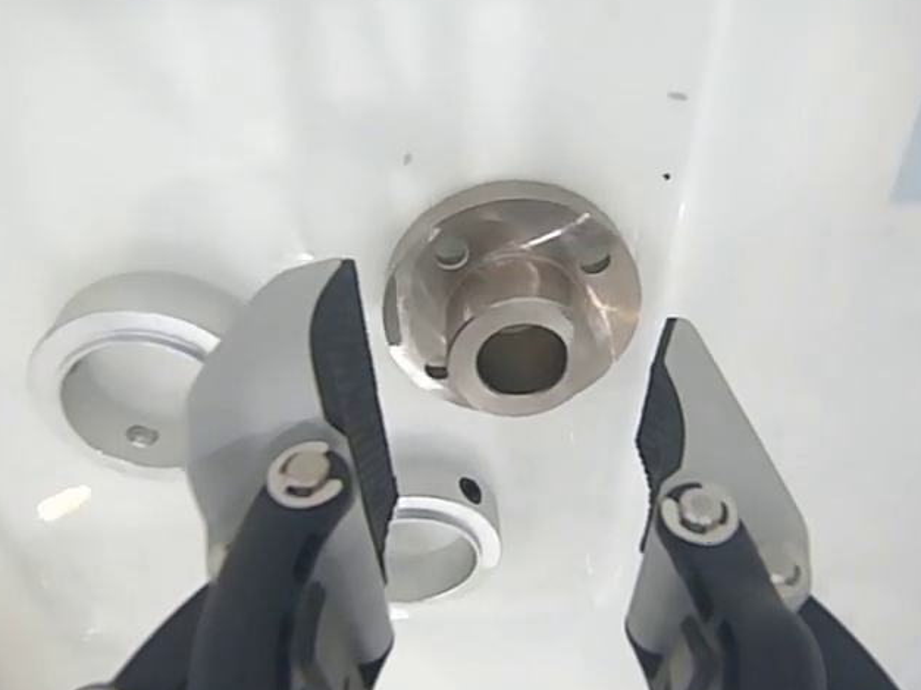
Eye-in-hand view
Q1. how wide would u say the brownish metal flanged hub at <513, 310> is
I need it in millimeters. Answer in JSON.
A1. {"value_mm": 53}

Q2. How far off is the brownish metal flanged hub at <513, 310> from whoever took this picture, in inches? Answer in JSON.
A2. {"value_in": 5.1}

